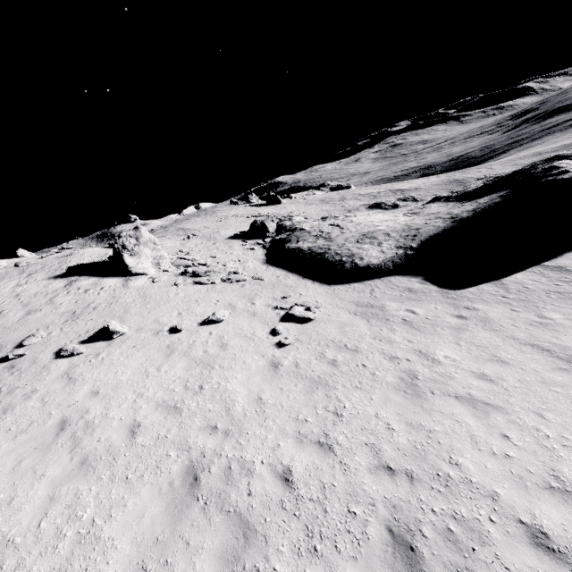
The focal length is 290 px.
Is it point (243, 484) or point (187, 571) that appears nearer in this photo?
point (187, 571)

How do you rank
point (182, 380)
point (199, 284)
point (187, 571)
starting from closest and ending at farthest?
point (187, 571) < point (182, 380) < point (199, 284)

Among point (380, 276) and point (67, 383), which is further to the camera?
point (380, 276)

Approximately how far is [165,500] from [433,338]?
919cm

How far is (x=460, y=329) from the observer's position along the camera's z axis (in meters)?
10.5

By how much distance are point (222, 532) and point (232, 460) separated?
1.42 metres

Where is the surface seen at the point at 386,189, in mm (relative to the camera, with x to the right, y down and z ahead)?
(19929, -19221, 56688)

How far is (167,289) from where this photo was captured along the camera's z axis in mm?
16891

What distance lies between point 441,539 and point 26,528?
7.40 meters

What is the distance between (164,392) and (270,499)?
4.73m

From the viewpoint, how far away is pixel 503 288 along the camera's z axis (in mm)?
13734

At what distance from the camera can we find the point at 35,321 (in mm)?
13453

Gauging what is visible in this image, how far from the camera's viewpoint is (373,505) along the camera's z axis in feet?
16.9

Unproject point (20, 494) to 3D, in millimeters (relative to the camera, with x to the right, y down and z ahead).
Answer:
(-5571, 4372, 5992)

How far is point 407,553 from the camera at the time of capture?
441 centimetres

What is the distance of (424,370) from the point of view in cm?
852

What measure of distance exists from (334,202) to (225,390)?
48.3 metres

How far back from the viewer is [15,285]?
17.7 metres

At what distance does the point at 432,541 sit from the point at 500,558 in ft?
2.94

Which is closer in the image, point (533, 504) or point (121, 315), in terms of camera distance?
point (533, 504)

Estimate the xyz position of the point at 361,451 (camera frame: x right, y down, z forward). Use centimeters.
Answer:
(163, 359, 619)

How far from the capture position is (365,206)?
122 feet

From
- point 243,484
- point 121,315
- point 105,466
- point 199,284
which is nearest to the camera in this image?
point 243,484
